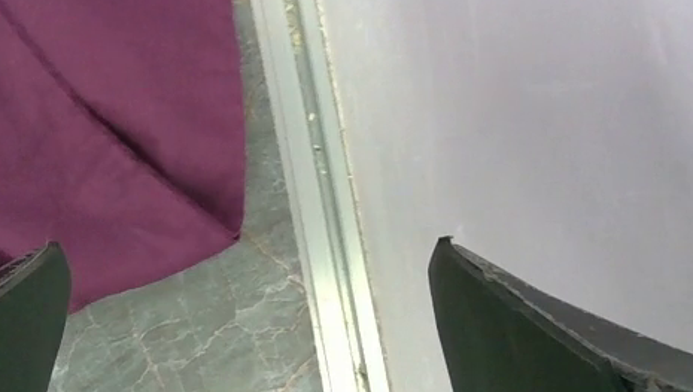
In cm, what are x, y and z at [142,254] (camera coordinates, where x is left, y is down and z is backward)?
(8.5, 2.4, -25.9)

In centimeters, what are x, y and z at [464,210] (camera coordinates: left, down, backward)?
(-4.5, 0.6, -26.3)

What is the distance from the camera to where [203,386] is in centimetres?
27.5

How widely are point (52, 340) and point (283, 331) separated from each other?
0.17 meters

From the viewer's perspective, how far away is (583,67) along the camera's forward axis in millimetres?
191

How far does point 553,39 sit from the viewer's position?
0.20m

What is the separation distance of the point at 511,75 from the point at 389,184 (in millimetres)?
97

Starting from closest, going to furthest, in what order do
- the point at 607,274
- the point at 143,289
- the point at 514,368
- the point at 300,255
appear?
the point at 514,368 → the point at 607,274 → the point at 143,289 → the point at 300,255

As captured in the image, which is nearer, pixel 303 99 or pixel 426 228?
pixel 426 228

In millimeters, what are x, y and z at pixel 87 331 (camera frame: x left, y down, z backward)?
(110, 58, -262)

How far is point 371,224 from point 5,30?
18.4 cm

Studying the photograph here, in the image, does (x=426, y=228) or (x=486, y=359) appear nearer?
(x=486, y=359)

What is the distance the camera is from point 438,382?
0.956ft

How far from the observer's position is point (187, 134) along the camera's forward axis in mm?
268

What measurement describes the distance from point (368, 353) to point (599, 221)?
0.14 m

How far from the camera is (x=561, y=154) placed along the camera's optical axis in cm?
20.6

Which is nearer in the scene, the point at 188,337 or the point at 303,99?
the point at 188,337

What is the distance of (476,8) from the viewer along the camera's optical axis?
232mm

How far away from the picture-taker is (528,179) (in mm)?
222

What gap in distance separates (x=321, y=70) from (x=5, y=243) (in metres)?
0.17

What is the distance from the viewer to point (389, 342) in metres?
0.31

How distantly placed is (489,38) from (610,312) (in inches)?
3.79

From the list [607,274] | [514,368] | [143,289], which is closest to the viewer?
[514,368]
